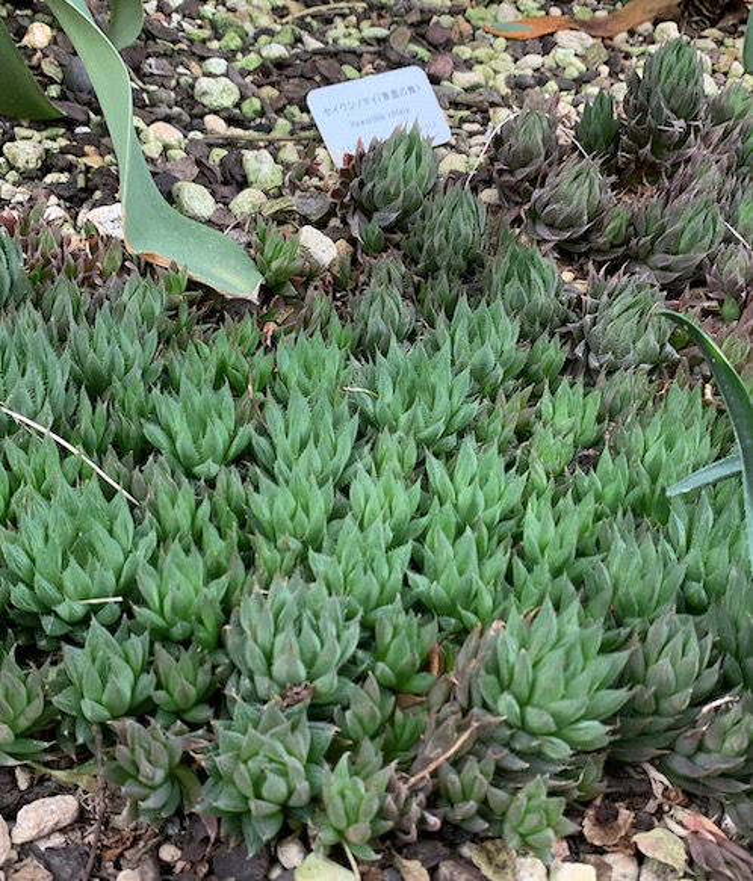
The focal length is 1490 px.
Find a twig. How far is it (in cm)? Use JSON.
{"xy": [443, 756], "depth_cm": 62.7}
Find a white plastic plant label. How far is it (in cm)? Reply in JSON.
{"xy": [377, 111], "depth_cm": 111.2}
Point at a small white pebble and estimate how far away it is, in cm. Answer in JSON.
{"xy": [44, 818], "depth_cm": 65.4}
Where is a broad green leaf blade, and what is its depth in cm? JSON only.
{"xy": [708, 475], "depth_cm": 68.7}
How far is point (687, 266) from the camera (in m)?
0.975
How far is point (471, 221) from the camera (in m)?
0.955
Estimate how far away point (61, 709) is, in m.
0.656
